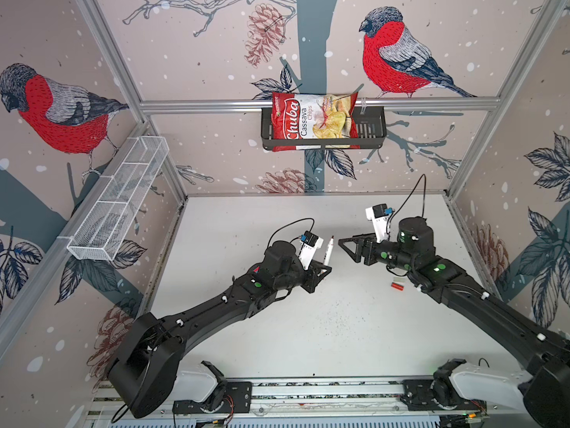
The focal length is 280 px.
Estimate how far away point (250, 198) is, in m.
1.251
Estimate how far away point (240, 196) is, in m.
1.279
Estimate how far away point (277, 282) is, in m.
0.666
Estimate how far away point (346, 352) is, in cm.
83.0
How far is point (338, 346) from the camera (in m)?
0.835
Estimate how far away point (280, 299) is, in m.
0.702
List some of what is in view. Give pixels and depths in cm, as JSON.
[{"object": "white wire mesh shelf", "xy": [127, 183], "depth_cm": 83.7}]
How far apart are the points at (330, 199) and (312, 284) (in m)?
0.623
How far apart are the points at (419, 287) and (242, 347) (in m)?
0.566
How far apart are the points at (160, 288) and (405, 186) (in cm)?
106.1
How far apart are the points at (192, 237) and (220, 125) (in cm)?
43.5
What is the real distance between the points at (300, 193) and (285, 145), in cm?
37.9
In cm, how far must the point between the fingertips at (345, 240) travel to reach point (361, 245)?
9.6
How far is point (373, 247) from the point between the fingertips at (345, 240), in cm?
10.7
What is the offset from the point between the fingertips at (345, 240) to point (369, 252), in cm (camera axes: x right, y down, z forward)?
4.1, 2.0, -10.3
